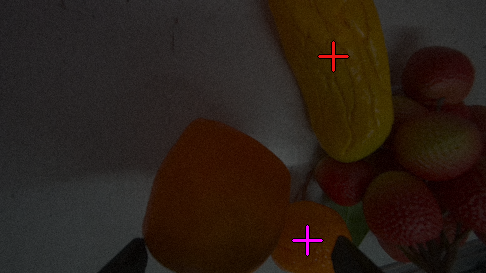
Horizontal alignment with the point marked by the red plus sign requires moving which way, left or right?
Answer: right
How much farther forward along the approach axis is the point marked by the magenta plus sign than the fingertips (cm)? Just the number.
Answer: 2.5
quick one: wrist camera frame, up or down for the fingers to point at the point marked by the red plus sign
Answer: up
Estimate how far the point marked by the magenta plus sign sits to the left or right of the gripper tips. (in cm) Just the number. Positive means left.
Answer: -4.5
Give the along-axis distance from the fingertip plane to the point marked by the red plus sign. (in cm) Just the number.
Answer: 5.7
